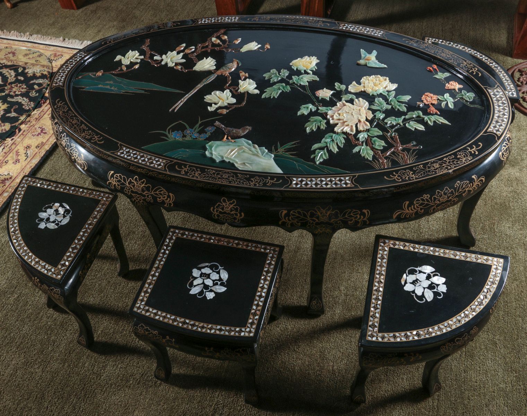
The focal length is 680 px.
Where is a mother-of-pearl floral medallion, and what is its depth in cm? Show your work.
Pixel: (423, 283)
Opposite edges: (402, 276), (446, 291)
Span in the image = sqrt((446 - 402)^2 + (291 - 276)^2) = 46 px
Real span ≈ 11.4 cm
Distance from the camera = focal length * real span / span in the image = 680 * 11.4 / 46 = 168.5 cm
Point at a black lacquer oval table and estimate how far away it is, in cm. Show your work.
Pixel: (287, 123)
Opposite edges: (52, 110), (508, 135)
Span in the image = sqrt((508 - 52)^2 + (135 - 110)^2) = 457 px
Real span ≈ 124.4 cm
Distance from the camera = focal length * real span / span in the image = 680 * 124.4 / 457 = 185.1 cm
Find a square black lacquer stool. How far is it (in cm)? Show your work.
Pixel: (209, 299)
Opposite edges: (140, 340), (283, 250)
Span in the image = sqrt((283 - 140)^2 + (340 - 250)^2) = 169 px
Real span ≈ 42.5 cm
Distance from the camera = focal length * real span / span in the image = 680 * 42.5 / 169 = 171.0 cm
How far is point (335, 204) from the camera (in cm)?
168.4
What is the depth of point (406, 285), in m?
1.701
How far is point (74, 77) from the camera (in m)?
2.030
